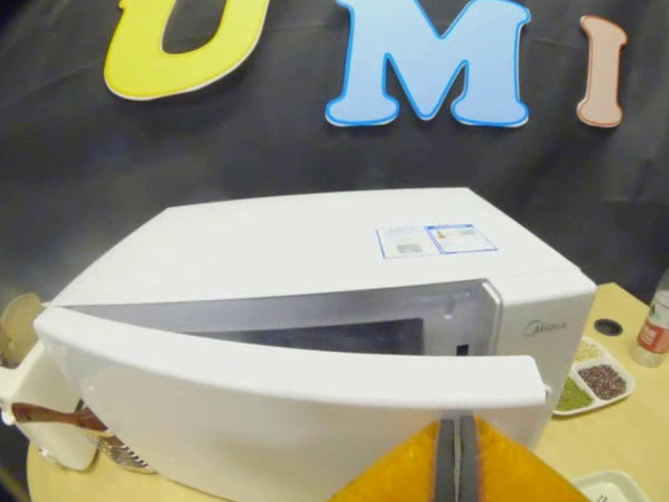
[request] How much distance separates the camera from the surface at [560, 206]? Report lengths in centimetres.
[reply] approx. 63.9 cm
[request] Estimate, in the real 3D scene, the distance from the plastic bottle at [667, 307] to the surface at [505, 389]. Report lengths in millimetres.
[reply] approx. 469 mm
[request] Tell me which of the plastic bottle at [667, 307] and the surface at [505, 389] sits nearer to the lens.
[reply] the surface at [505, 389]
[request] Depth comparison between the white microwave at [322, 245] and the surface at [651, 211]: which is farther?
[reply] the surface at [651, 211]
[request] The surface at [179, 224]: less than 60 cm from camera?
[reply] yes
